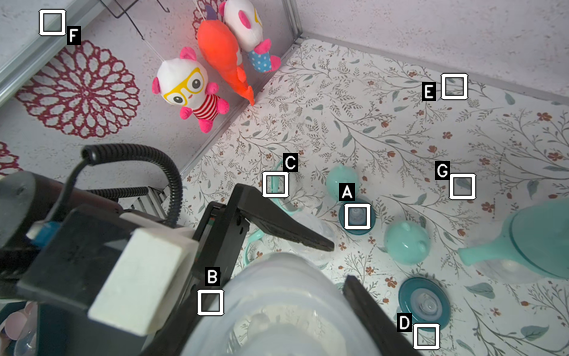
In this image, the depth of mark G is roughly 0.376 m.
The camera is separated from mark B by 0.090 m.
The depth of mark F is 0.354 m.
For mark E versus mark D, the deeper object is mark E.
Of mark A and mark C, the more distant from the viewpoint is mark C.
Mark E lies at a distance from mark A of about 0.358 m.
